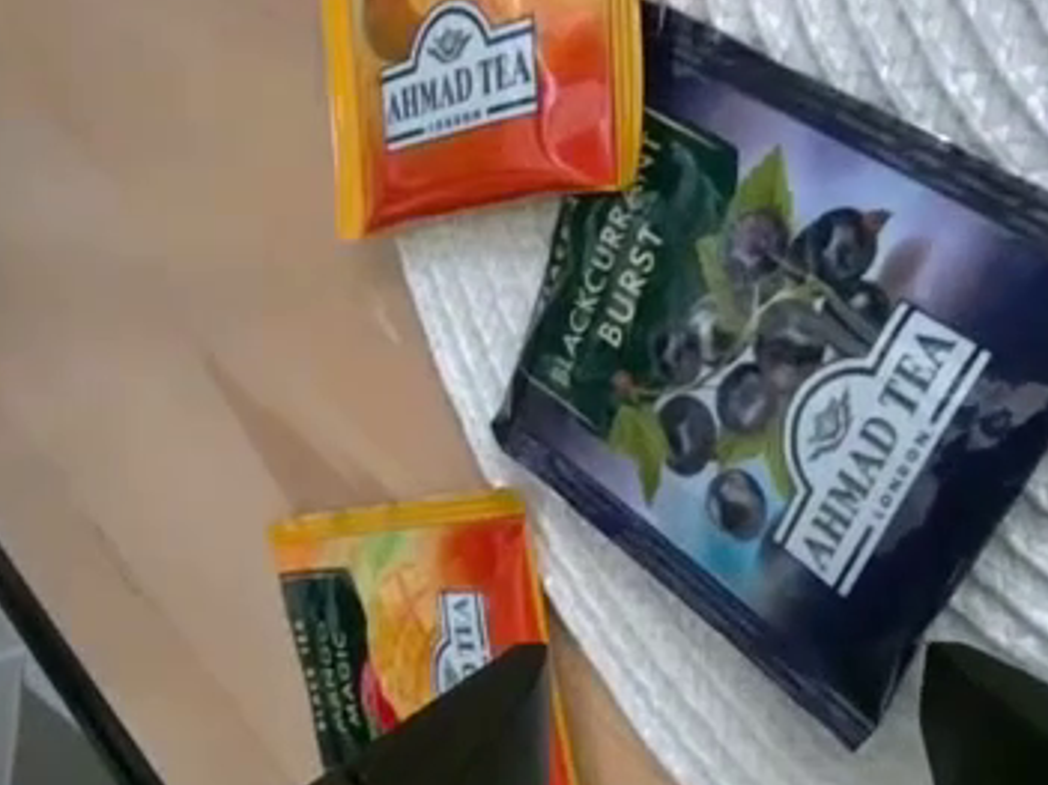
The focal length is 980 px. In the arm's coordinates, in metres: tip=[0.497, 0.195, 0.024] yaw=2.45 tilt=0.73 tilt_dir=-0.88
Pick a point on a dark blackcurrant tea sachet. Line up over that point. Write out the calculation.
Dark blackcurrant tea sachet: at (840, 425)
Where the gripper would land: (839, 639)
Offset right in the picture ≈ -0.001 m
Offset up in the picture ≈ 0.026 m
Picture right, in the arm's axes = (cos(yaw), sin(yaw)) = (cos(2.45), sin(2.45)) = (-0.770, 0.638)
Picture up, in the arm's axes = (-sin(yaw), cos(yaw)) = (-0.638, -0.770)
Move = offset right × picture right + offset up × picture up = -0.001 × (-0.770, 0.638) + 0.026 × (-0.638, -0.770) = (-0.016, -0.021) m
New position = tip + move = (0.497, 0.195) + (-0.016, -0.021) = (0.481, 0.174) m
Distance to move = √((-0.016)² + (-0.021)²) = 0.026 m
Lined up before the move (within 0.02 m)? 0.026 ≥ 0.02, so no
